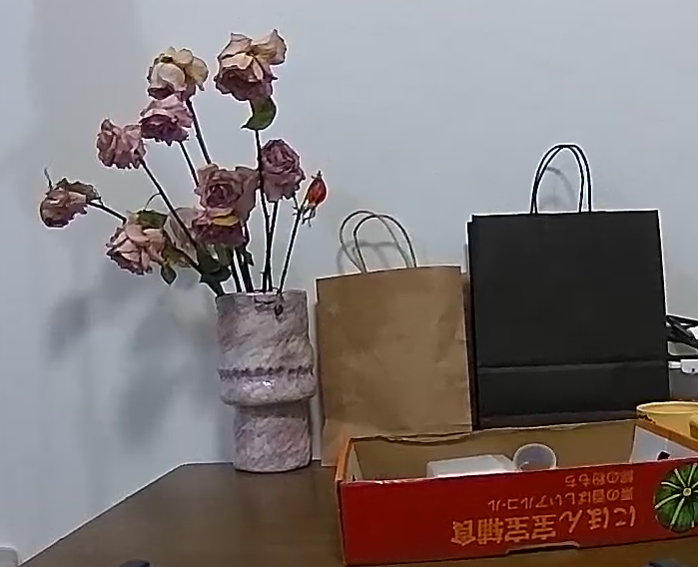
real distance the red box @ (531, 506) to the spot at (483, 37): 74.5 cm
camera proximity the red box @ (531, 506) vs the spot at (480, 22): the red box @ (531, 506)
distance camera to the spot at (293, 433): 98.3 cm
the spot at (382, 134) camera range: 107.5 cm
depth reading for the spot at (48, 375): 113.5 cm
